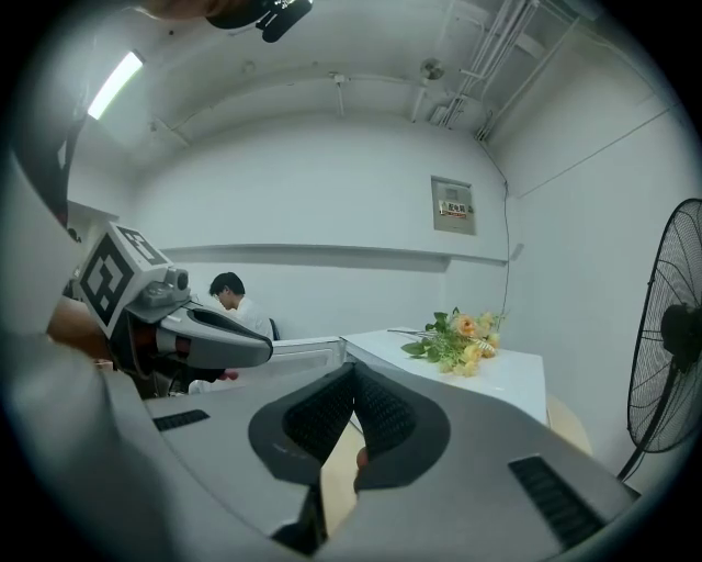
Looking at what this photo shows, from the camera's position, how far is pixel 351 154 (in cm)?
132.7

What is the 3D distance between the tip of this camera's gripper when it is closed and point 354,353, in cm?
31.8

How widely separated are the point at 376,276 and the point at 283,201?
3.471 feet

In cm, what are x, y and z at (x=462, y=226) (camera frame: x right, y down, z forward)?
(100.0, -49.5, 131.4)

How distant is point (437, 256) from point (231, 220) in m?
1.952

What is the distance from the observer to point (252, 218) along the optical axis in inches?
51.62

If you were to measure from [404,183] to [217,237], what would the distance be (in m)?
1.817

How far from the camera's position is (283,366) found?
1.187 ft

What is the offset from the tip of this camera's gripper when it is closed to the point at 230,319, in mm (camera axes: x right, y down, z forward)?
(-135, -7, 58)

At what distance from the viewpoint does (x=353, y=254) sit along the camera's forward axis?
1441 mm

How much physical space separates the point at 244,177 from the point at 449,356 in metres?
2.028

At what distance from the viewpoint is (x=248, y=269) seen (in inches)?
56.71

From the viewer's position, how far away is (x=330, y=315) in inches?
56.41

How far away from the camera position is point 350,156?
1326 mm

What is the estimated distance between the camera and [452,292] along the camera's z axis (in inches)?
53.38

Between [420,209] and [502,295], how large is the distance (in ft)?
3.868

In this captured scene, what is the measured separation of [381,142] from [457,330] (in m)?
1.807

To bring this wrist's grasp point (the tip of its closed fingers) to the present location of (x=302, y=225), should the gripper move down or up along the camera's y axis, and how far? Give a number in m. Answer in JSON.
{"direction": "up", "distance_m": 0.512}

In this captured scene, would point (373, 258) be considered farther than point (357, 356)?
Yes

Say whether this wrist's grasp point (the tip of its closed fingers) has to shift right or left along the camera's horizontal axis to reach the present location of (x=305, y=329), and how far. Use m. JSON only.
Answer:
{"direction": "left", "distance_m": 0.422}

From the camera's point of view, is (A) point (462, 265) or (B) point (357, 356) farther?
(A) point (462, 265)

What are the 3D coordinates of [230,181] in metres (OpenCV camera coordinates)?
(-1.259, -1.024, 1.328)

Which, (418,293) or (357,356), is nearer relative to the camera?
(357,356)

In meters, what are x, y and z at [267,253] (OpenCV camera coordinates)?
(-0.806, -0.261, 1.443)

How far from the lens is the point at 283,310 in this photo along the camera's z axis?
56.51 inches
